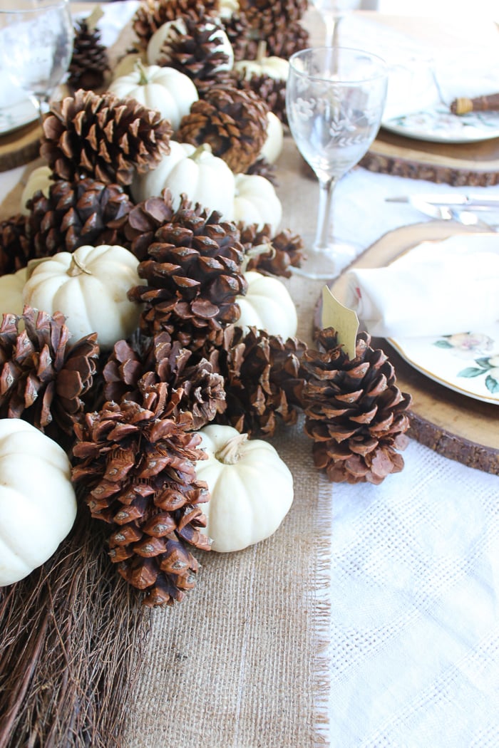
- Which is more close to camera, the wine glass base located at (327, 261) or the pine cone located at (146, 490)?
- The pine cone.
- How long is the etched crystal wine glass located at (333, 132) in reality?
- 172 mm.
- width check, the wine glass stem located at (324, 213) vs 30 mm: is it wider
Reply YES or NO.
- NO.
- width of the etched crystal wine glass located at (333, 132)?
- 64 mm.
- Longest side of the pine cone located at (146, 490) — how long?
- 109 mm.
